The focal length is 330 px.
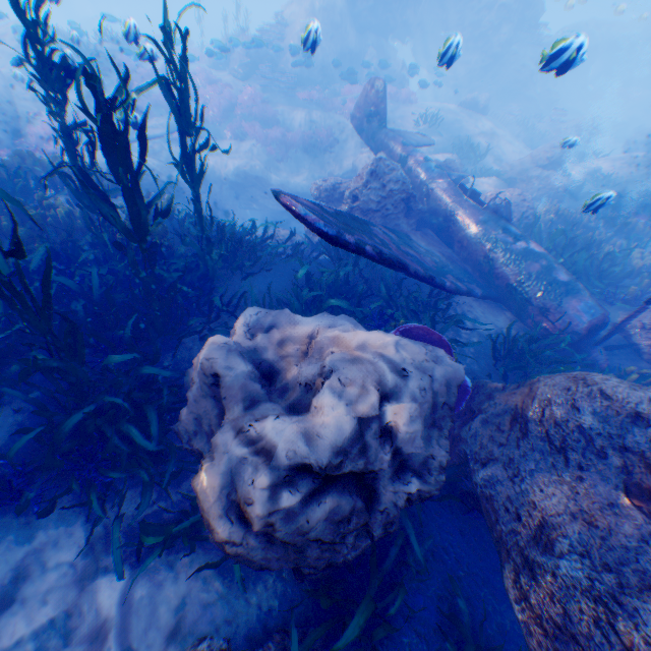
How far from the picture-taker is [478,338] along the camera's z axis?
6828mm

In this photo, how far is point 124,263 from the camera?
17.6 ft

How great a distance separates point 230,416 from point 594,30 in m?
45.4

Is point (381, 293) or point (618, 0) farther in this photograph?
point (618, 0)

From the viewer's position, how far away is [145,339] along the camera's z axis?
5355 mm

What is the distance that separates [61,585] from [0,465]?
156 cm

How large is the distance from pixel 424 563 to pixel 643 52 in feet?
163

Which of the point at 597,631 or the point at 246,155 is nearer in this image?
the point at 597,631

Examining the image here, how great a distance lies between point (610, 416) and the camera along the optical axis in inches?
137

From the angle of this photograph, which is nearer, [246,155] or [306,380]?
[306,380]

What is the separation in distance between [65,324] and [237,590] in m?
4.10

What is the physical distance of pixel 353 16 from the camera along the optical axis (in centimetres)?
2106

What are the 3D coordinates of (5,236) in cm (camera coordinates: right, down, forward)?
(-631, -176, 642)

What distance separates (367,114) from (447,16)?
19.0m

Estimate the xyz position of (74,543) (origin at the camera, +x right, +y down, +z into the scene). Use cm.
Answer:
(-294, 256, 381)

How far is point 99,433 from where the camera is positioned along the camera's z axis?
421 cm

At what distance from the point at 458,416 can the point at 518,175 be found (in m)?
14.7

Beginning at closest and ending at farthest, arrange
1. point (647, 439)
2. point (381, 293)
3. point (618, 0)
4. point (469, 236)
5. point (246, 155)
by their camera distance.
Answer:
point (647, 439) < point (381, 293) < point (469, 236) < point (246, 155) < point (618, 0)

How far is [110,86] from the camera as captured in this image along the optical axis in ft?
55.0

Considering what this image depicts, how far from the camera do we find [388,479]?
9.98 ft

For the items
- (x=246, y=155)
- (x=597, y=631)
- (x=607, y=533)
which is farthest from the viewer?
(x=246, y=155)

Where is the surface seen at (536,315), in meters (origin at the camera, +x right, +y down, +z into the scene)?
(4.64, -0.21, 7.15)

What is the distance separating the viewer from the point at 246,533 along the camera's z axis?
2.72m
